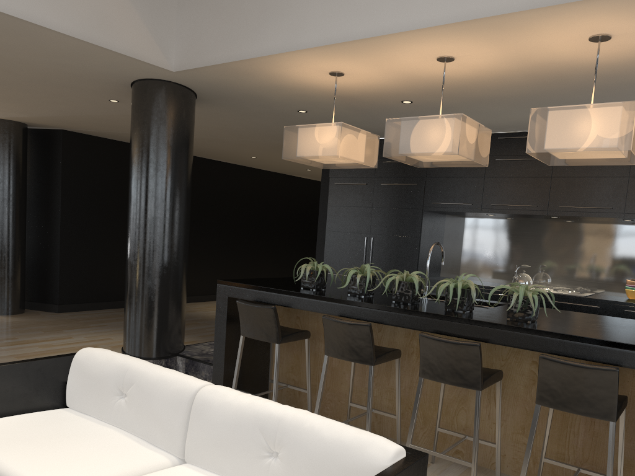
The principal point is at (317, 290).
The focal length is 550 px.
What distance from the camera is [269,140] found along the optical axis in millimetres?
7710

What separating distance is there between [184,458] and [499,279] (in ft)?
17.5

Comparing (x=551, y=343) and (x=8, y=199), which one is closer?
(x=551, y=343)

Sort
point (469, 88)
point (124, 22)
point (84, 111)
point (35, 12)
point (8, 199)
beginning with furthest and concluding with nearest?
1. point (8, 199)
2. point (84, 111)
3. point (469, 88)
4. point (124, 22)
5. point (35, 12)

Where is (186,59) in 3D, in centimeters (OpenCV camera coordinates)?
(-107, -188, 445)

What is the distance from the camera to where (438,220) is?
7.01 m

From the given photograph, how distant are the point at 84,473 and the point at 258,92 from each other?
389 centimetres

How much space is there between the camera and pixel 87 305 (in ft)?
28.5

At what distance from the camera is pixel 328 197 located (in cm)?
745

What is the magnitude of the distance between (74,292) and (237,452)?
23.7 ft

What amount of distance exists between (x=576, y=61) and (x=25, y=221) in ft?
24.3

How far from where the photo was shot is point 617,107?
9.51 feet

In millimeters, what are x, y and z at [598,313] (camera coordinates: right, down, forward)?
(2842, 231, 5531)

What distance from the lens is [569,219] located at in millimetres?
6163

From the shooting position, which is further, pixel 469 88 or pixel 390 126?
pixel 469 88

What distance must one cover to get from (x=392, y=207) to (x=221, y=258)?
4.96 m

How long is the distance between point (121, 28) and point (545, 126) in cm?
313

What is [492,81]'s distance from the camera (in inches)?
165

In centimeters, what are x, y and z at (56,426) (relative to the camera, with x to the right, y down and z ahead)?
(-122, 64, 257)

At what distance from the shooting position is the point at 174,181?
5.03 metres

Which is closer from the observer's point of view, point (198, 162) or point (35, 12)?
point (35, 12)

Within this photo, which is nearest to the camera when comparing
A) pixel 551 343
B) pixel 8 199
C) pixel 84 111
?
pixel 551 343

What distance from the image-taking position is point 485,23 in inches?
122
